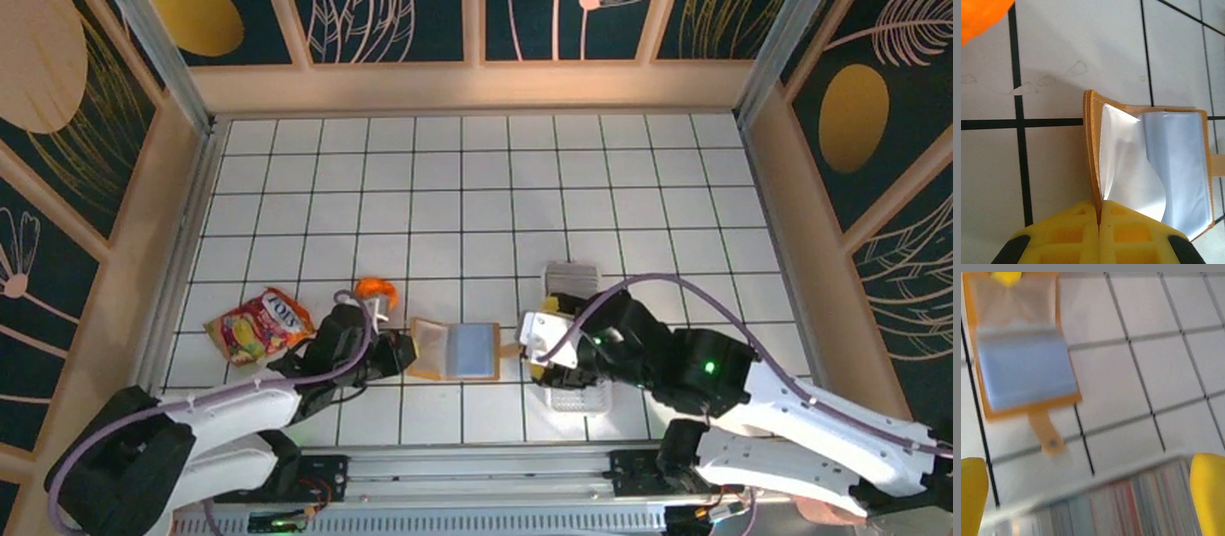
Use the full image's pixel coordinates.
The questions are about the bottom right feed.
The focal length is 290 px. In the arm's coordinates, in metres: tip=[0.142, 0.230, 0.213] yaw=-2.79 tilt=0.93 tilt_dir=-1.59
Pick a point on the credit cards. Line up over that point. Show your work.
Credit cards: pixel (1125, 506)
Spot straight below the gripper: (988, 477)
Error right in the image ≈ 0.107 m
Error up in the image ≈ -0.025 m
Image right, in the arm's axes = (cos(yaw), sin(yaw)) = (cos(-2.79), sin(-2.79)) = (-0.939, -0.344)
Image up, in the arm's axes = (-sin(yaw), cos(yaw)) = (0.344, -0.939)
Move = error right · image right + error up · image up = 0.107 · (-0.939, -0.344) + (-0.025) · (0.344, -0.939) = (-0.109, -0.013) m
New position = tip + move = (0.142, 0.230) + (-0.109, -0.013) = (0.033, 0.217) m
Length of the move = √((-0.109)² + (-0.013)²) = 0.110 m
Already lined up (within 0.02 m)? 0.110 ≥ 0.02, so no
